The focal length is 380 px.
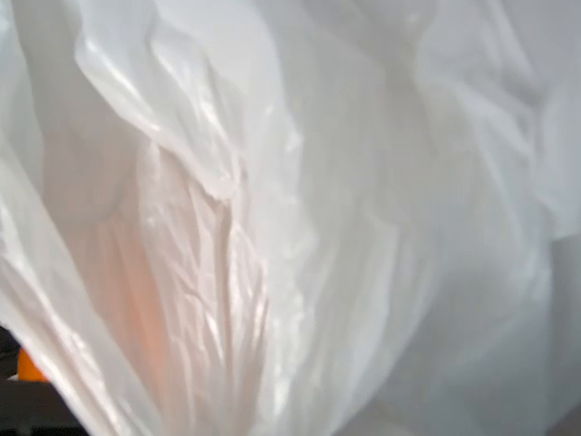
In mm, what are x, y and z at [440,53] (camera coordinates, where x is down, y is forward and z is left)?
(-27, 78, -25)

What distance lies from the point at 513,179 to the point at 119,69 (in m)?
0.071

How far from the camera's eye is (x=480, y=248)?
0.078 metres

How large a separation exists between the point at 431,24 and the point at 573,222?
41mm

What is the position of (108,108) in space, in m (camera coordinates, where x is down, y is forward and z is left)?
(-0.018, 0.063, 0.032)

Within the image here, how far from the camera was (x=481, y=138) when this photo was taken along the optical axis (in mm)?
78

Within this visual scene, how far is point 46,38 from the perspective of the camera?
0.201 ft

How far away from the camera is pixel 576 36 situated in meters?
0.079

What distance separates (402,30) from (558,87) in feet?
0.089

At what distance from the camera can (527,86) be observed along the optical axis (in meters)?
0.078

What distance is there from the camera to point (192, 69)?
0.219 ft

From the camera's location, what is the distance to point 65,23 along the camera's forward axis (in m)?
0.062

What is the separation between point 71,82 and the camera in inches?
2.45

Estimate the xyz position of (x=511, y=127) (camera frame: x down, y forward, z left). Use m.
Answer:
(-0.014, 0.078, -0.037)

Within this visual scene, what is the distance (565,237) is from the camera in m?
0.081
